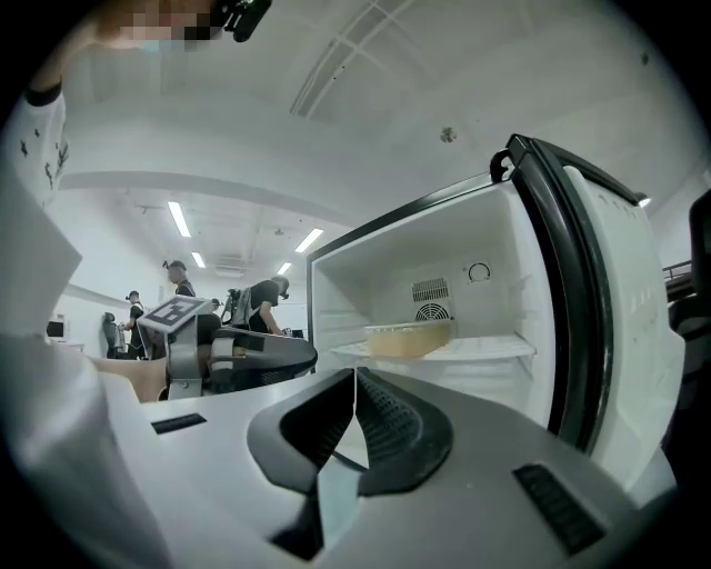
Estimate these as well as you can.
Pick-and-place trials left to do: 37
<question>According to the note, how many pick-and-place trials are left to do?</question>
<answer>There are 37 trials left to do.</answer>
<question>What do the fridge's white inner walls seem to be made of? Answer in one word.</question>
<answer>Plastic</answer>
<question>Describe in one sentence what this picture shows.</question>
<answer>A wide-angle view over a gripper's dark jaws shows an open fridge with a pale round container on its shelf, while people work in a bright white room behind.</answer>
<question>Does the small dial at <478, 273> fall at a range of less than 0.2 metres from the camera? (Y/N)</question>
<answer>N</answer>
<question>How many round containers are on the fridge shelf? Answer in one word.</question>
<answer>One</answer>
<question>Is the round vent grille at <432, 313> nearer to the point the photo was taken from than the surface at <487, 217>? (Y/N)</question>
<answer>N</answer>
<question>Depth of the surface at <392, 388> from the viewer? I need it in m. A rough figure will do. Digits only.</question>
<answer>0.08</answer>
